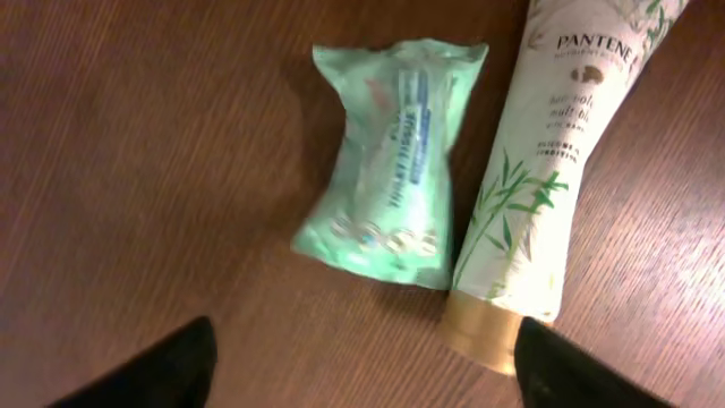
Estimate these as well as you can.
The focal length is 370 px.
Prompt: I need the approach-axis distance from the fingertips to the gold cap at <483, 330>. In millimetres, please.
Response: 51

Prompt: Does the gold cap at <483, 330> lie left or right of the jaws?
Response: right

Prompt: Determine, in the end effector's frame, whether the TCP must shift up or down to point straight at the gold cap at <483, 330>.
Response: down

